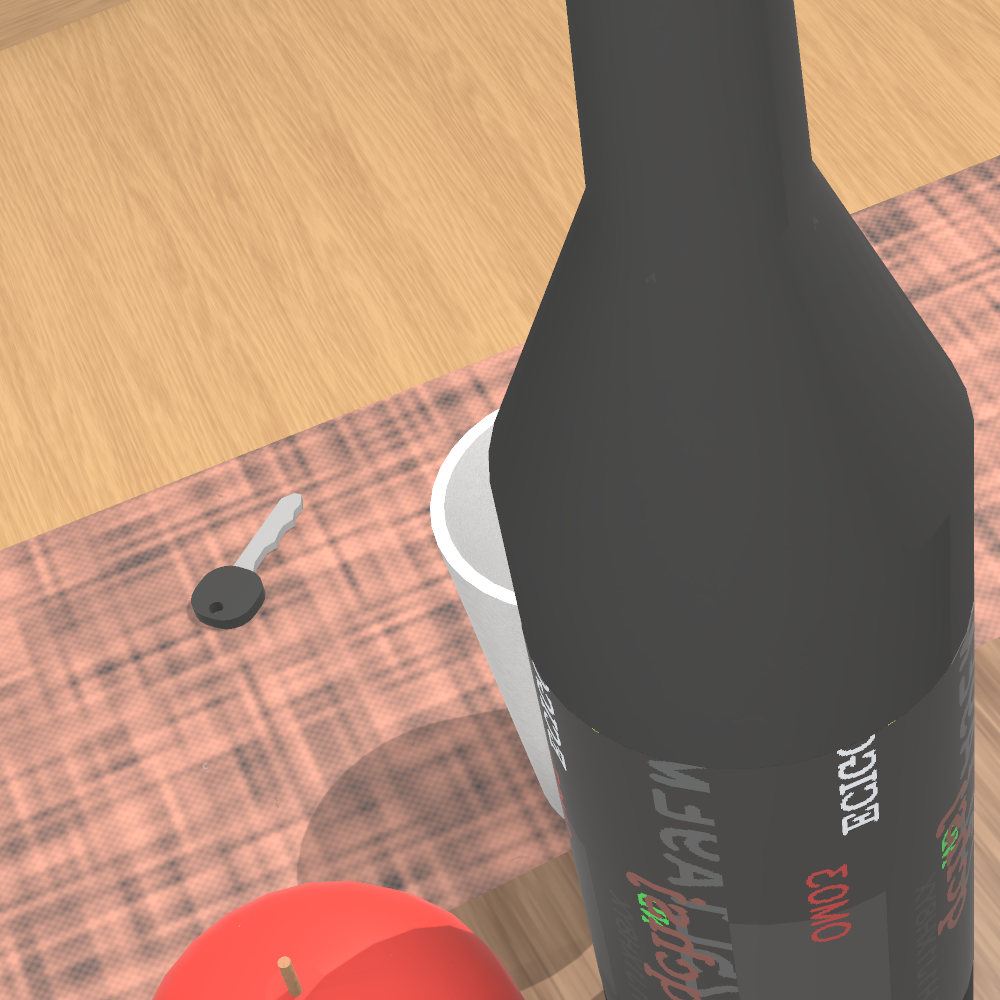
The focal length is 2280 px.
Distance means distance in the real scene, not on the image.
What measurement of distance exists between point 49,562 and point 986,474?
25.3cm

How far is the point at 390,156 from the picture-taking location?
1.854 metres

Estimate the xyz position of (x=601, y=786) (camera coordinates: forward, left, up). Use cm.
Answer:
(37.9, -1.7, -4.8)

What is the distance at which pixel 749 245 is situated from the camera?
309 mm

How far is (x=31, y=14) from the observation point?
6.750 feet

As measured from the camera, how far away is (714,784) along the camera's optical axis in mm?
362

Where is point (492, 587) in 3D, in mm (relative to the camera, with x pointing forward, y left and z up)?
(465, 2, -18)

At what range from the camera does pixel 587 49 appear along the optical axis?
0.964 feet

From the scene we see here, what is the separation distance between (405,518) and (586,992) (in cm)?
15.7

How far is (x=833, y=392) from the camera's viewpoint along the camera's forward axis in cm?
32.1

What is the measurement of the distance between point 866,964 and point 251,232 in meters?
1.464

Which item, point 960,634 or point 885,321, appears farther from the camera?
point 960,634

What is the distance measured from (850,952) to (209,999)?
0.401 ft

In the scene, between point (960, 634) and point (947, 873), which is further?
point (947, 873)

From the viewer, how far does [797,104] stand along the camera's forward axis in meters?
0.303

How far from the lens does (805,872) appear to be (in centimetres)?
37.9

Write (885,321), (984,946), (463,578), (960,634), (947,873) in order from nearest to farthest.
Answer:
1. (885,321)
2. (960,634)
3. (947,873)
4. (463,578)
5. (984,946)

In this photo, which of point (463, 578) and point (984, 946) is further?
point (984, 946)

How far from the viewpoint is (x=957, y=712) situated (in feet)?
1.239

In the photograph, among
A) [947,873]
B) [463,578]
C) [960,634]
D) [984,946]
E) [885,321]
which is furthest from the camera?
[984,946]

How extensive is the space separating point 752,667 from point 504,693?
0.172 meters

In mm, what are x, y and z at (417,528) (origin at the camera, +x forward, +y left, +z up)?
(611, 22, -8)

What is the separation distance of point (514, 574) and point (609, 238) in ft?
0.224
